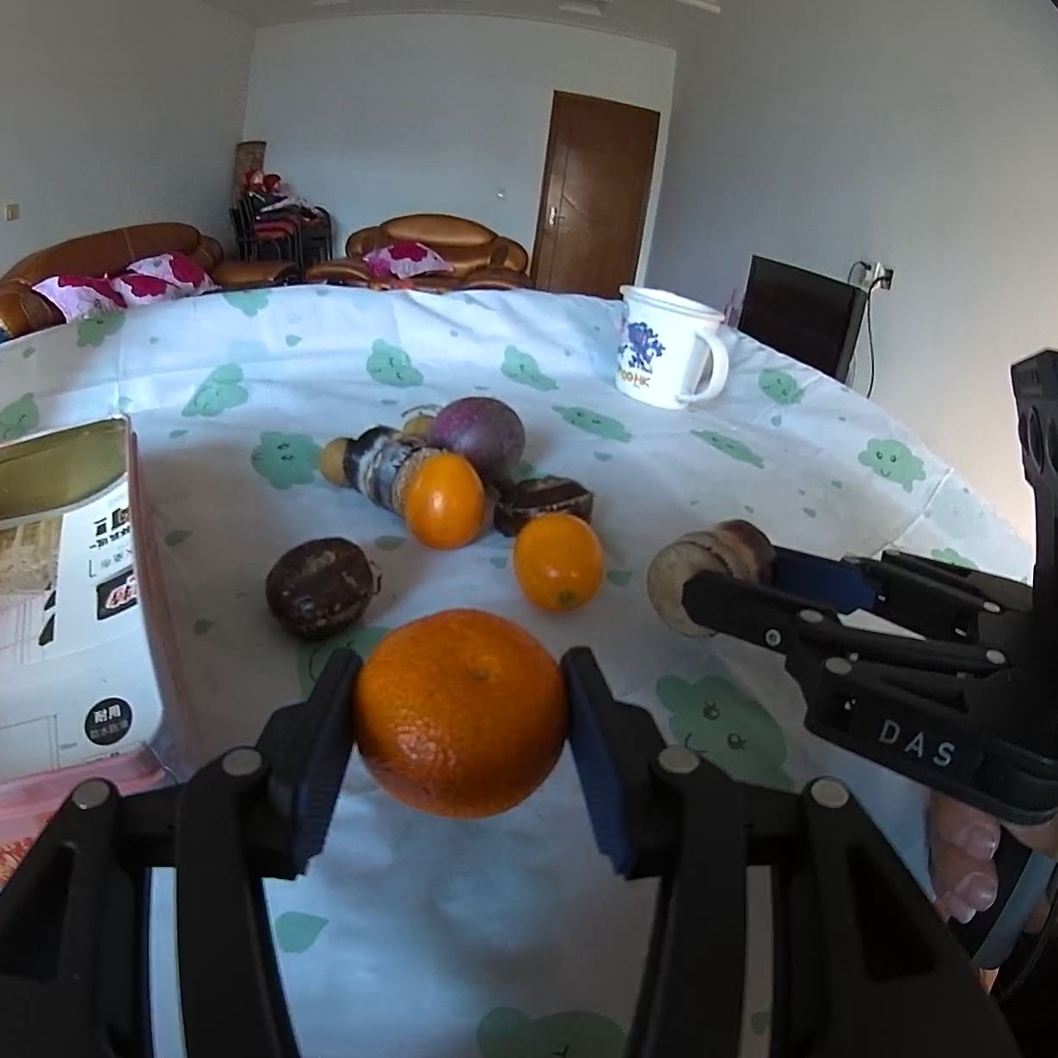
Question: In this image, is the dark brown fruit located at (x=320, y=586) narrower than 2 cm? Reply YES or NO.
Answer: NO

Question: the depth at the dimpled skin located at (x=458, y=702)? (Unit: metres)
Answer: 0.094 m

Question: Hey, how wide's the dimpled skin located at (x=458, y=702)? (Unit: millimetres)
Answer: 42 mm

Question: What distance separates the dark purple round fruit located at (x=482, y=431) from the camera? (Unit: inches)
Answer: 10.0 in

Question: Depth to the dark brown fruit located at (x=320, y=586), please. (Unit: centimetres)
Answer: 17.2 cm

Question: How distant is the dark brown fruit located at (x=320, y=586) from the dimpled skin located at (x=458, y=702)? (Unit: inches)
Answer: 3.6 in

